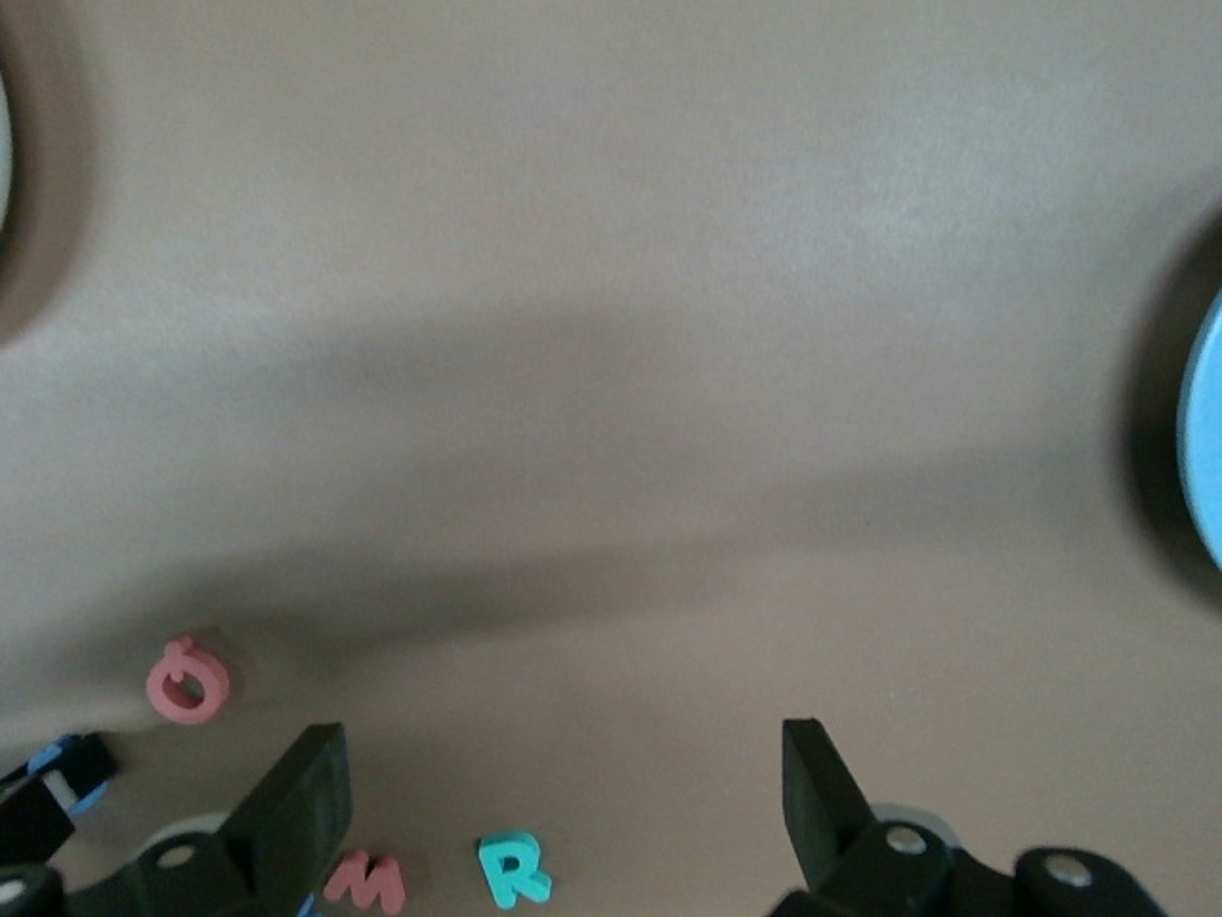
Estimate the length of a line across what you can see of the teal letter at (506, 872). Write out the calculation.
Physical span ≈ 2.5 cm
Opposite edges: (488, 878), (539, 862)
Apparent span = sqrt((539 - 488)^2 + (878 - 862)^2) = 53 px
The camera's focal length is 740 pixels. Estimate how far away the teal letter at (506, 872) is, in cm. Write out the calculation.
Distance from the camera = focal length * physical span / apparent span = 740 * 2.5 / 53 = 34.9 cm
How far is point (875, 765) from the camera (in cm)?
31.6
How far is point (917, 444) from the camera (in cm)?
28.5
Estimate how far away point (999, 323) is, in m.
0.273
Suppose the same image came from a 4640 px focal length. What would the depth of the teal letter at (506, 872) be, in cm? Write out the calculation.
Distance from the camera = focal length * physical span / apparent span = 4640 * 2.5 / 53 = 218.9 cm
